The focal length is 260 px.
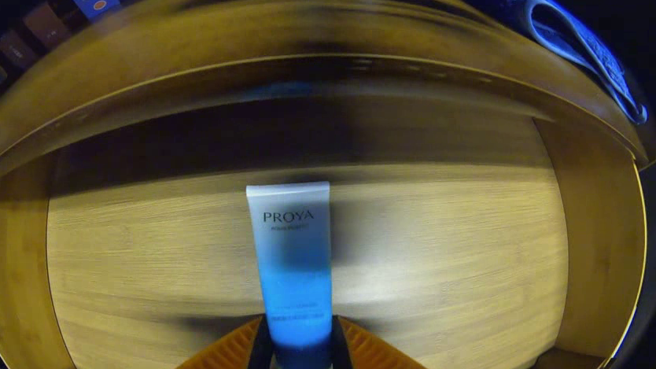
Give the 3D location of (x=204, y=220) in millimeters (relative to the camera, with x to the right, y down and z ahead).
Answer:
(-80, 25, 152)

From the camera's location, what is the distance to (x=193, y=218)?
0.152 metres

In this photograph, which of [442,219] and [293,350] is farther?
[442,219]

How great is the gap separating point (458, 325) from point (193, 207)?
21.1 centimetres

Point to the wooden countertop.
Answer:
(234, 23)

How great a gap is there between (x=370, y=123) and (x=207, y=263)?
149 millimetres

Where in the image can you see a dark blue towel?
[525,0]

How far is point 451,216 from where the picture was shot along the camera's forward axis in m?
0.164

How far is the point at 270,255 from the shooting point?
4.03 inches

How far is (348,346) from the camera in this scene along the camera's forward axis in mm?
97

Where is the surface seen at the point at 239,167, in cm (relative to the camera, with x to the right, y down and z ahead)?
(-5.5, -1.4, 15.5)

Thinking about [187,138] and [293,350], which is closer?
[293,350]

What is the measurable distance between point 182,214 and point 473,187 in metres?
0.208

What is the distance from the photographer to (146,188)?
15.5cm

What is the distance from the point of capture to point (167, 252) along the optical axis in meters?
0.144

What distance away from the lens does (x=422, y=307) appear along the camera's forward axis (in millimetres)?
146

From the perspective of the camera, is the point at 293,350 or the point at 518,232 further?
the point at 518,232

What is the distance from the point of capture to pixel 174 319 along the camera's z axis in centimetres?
13.1

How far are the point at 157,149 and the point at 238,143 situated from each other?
6.1cm

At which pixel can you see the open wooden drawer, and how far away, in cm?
(446, 260), 15.6 cm
